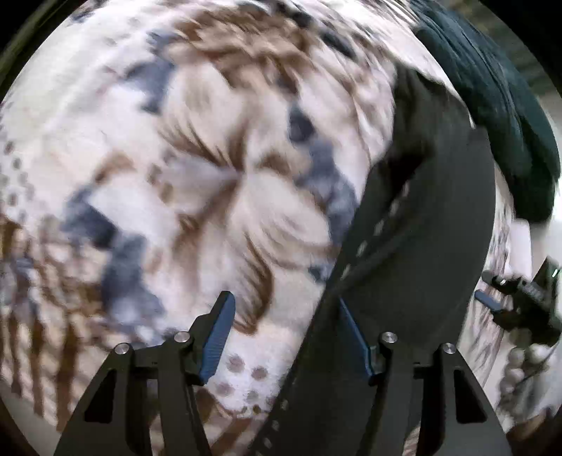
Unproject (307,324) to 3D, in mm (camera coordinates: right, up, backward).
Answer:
(16, -53, -126)

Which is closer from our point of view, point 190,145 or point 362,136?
point 190,145

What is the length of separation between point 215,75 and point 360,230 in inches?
6.03

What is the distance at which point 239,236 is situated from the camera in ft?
0.386

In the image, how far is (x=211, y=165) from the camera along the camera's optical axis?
0.372ft

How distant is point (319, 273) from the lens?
0.133 meters

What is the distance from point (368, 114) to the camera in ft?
0.554

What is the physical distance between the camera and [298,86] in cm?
13.8

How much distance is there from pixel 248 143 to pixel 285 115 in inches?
1.49

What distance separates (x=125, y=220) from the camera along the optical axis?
0.094 m

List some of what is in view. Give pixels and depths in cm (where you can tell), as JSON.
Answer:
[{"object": "long garment", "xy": [421, 245]}, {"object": "patterned bedspread", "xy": [175, 175], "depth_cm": 10.6}]

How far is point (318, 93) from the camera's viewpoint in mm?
146

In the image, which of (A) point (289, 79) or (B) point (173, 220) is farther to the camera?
(A) point (289, 79)

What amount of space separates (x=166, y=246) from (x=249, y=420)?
0.413 feet

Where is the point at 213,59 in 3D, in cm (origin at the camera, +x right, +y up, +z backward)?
(-5.1, 13.5, -11.3)

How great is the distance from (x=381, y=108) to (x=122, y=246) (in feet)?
0.842

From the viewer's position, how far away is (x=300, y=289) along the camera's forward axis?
0.127m

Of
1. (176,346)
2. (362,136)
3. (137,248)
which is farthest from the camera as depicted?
(362,136)
